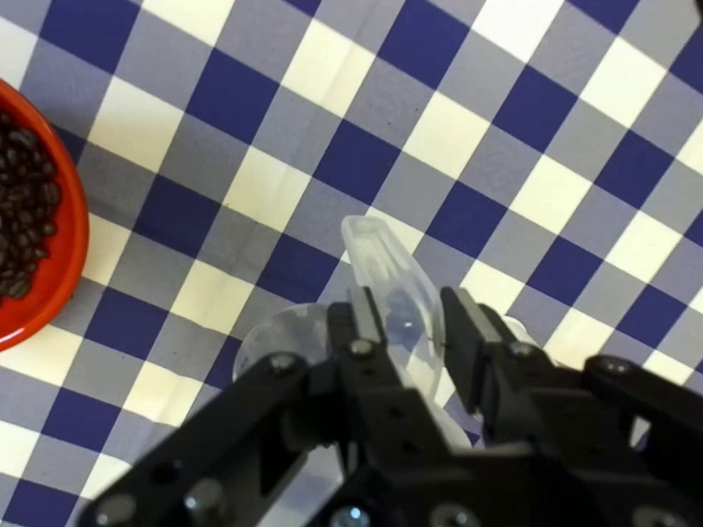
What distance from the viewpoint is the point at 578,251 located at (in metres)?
0.395

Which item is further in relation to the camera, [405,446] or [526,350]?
[526,350]

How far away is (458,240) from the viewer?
0.373 metres

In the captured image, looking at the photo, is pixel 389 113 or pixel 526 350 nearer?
pixel 526 350

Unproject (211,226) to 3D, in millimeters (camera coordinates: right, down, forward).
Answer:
(-89, -24, 335)

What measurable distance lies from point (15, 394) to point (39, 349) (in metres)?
0.039

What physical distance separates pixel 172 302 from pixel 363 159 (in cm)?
15.6

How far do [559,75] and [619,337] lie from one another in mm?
206

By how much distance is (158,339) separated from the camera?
1.159 feet

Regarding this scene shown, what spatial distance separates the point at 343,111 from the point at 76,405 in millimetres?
268

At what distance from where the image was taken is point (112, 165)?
311mm

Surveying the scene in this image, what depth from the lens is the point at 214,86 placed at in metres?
0.308

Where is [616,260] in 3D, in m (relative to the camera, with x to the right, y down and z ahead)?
(0.189, -0.002, 0.404)

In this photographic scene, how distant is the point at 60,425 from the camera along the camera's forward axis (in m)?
0.360

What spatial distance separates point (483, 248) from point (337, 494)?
306 mm

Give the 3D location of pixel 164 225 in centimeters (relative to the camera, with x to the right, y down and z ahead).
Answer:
(-11.8, -2.4, 32.9)

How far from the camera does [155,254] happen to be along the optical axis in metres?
0.334

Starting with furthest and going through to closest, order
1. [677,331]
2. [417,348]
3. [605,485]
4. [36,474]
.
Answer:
[677,331]
[36,474]
[417,348]
[605,485]

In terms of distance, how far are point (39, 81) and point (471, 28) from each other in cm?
25.2

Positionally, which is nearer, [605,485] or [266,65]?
[605,485]

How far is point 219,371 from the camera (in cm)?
37.1

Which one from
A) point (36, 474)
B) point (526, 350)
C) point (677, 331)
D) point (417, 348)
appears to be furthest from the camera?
point (677, 331)

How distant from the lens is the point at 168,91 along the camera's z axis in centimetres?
30.4
